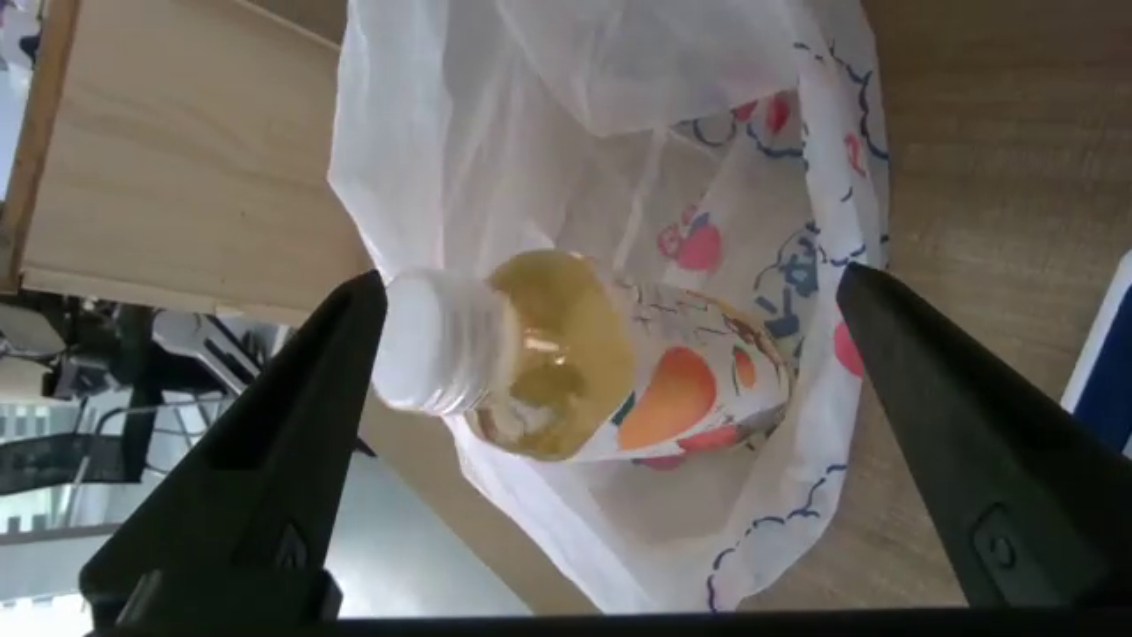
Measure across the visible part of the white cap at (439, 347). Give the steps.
Real size ≈ 3.7 cm
Endpoints: (428, 413), (453, 276)
Apparent size = √((453 - 428)² + (413 - 276)²) = 139 px
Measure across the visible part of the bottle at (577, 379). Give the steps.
Real size ≈ 5.8 cm
Endpoints: (557, 458), (606, 275)
Apparent size = √((606 - 557)² + (458 - 275)²) = 189 px
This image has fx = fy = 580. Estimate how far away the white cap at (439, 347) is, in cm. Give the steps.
Depth = focal length × real size / apparent size = 580 × 3.7 / 139 = 15.4 cm
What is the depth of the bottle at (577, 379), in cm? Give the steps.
Depth = focal length × real size / apparent size = 580 × 5.8 / 189 = 17.8 cm
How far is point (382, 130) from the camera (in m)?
0.252
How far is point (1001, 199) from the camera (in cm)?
21.3
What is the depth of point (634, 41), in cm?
31.4
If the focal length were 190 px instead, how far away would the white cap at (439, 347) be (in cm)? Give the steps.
Depth = focal length × real size / apparent size = 190 × 3.7 / 139 = 5.1 cm
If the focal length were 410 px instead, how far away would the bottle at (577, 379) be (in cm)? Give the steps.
Depth = focal length × real size / apparent size = 410 × 5.8 / 189 = 12.6 cm
